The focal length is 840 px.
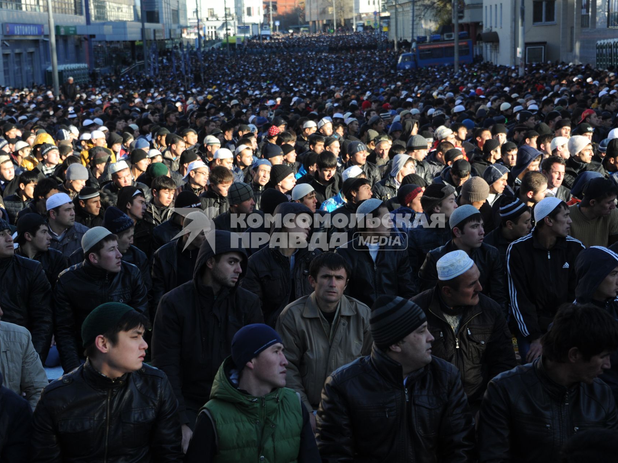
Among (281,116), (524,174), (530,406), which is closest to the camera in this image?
(530,406)

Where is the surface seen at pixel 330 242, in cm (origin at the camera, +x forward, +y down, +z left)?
(763, 10, -19)

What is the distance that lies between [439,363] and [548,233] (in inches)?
88.0

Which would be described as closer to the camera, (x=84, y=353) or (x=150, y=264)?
(x=84, y=353)

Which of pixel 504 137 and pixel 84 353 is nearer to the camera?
pixel 84 353

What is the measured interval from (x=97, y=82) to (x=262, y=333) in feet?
182

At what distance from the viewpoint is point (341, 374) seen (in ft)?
13.6

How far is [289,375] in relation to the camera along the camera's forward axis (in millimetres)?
4992

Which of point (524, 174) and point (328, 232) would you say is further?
point (524, 174)

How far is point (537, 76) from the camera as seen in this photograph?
111ft

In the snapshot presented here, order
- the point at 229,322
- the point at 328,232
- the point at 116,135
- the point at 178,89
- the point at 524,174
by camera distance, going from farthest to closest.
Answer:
the point at 178,89
the point at 116,135
the point at 524,174
the point at 328,232
the point at 229,322

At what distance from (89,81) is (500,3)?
31.8 meters

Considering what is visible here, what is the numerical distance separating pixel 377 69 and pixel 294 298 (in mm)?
57962

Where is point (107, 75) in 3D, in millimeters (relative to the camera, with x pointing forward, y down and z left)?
(67121, -12531, 16146)

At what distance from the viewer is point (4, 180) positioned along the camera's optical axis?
39.8ft

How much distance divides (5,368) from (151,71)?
60838 mm

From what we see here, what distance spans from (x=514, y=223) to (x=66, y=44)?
75713mm

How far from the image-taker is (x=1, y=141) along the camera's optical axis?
15586 millimetres

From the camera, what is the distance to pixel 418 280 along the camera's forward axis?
677cm

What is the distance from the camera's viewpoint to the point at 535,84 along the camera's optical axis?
1184 inches

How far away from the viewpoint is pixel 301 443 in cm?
398

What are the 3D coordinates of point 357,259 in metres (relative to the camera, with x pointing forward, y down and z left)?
(6.26, 0.21, -0.37)

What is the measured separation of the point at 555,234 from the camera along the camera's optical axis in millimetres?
5984
